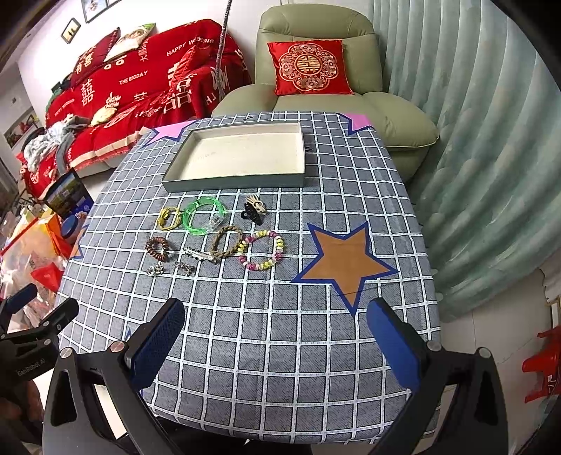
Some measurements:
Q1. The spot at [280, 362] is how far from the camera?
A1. The spot at [280, 362] appears at a camera distance of 24.4 centimetres.

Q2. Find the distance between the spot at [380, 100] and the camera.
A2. Along the camera's viewing axis, the spot at [380, 100] is 81.6 centimetres out.

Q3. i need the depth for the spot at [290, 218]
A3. The distance from the camera to the spot at [290, 218] is 36.2 centimetres.

